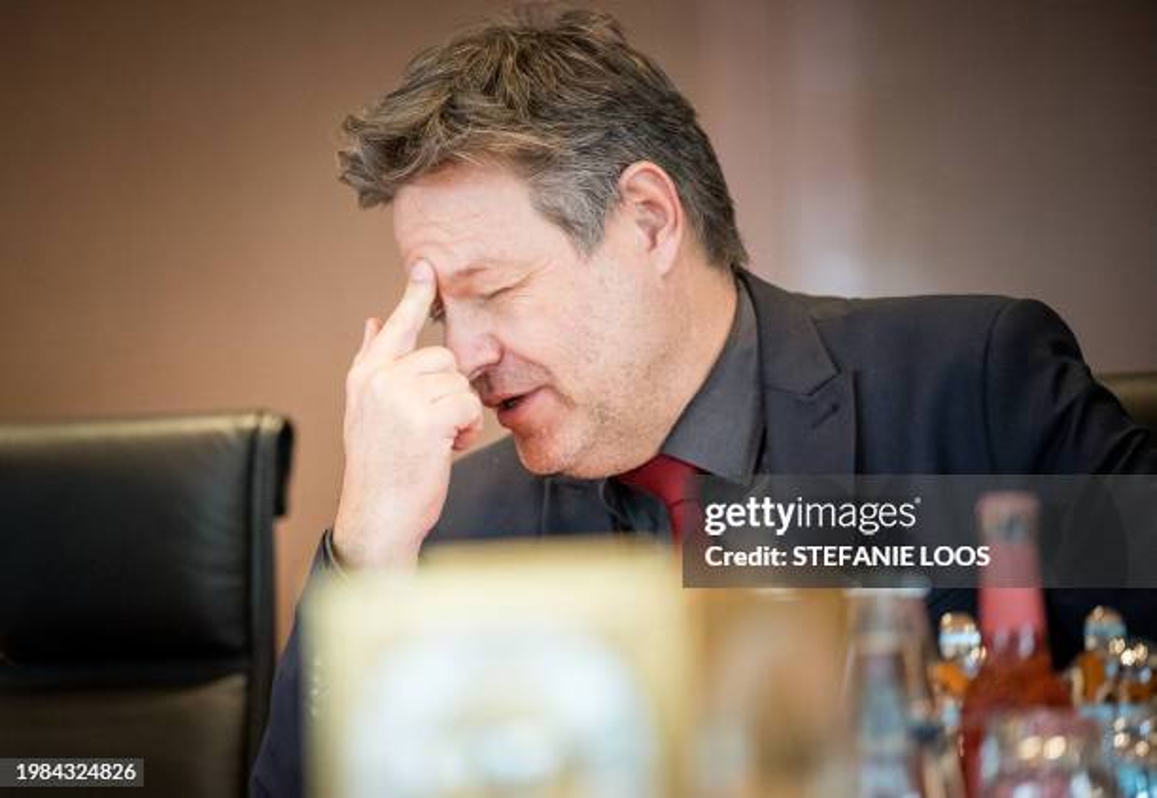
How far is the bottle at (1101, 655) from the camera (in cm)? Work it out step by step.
Edges: (1111, 609), (1082, 704)
Actual span: about 4.6 cm
Apparent span = sqrt((1111 - 1082)^2 + (704 - 609)^2) = 99 px
Focal length: about 5090 px
Distance = focal length * actual span / apparent span = 5090 * 4.6 / 99 = 236.5 cm
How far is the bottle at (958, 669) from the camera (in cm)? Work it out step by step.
Edges: (966, 614), (950, 735)
Actual span: about 5.6 cm
Apparent span = sqrt((966 - 950)^2 + (735 - 614)^2) = 122 px
Distance = focal length * actual span / apparent span = 5090 * 5.6 / 122 = 233.6 cm
